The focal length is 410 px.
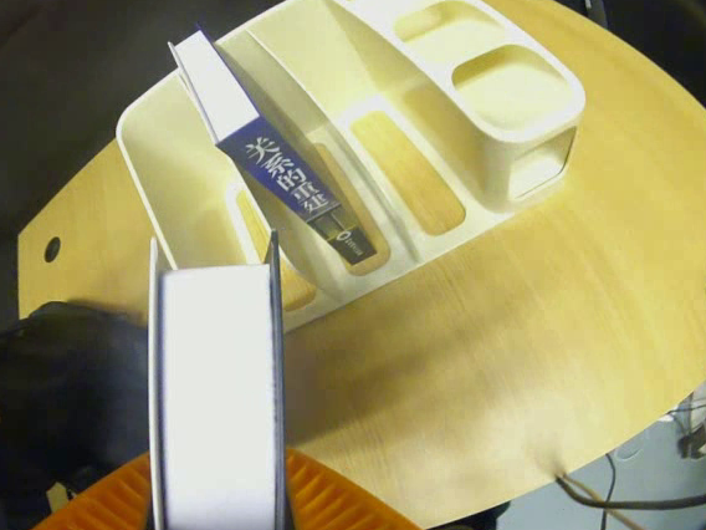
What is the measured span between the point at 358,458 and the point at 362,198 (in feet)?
0.94

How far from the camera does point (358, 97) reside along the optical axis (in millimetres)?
437

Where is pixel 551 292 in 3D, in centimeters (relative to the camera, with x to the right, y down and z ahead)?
(18.3, 2.3, 32.6)

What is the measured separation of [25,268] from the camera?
2.032 ft

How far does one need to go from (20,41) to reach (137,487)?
60.0 cm

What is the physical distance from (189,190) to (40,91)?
34.6 cm

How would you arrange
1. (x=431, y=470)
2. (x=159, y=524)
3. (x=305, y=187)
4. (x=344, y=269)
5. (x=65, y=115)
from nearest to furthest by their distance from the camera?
1. (x=159, y=524)
2. (x=305, y=187)
3. (x=431, y=470)
4. (x=344, y=269)
5. (x=65, y=115)

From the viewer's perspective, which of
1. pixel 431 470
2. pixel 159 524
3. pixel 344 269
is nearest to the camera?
pixel 159 524

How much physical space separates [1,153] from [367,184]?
0.62 meters

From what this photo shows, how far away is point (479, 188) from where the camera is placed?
1.109 ft

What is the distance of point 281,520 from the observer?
85 millimetres

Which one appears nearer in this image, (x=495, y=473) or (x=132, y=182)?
(x=495, y=473)

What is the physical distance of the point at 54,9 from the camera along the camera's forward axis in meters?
0.30

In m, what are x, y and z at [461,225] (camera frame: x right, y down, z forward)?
(0.106, -0.042, 0.370)

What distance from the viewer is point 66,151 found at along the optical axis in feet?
1.85

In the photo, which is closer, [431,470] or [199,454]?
[199,454]

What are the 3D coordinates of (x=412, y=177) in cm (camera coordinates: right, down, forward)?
(6.6, -10.1, 40.5)

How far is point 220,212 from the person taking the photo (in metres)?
0.45

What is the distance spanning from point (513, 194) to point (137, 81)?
58.0 cm

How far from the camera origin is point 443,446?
0.31m

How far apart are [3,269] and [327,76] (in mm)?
981

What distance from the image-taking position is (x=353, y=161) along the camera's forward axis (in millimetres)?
434

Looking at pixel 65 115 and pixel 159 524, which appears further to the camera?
pixel 65 115
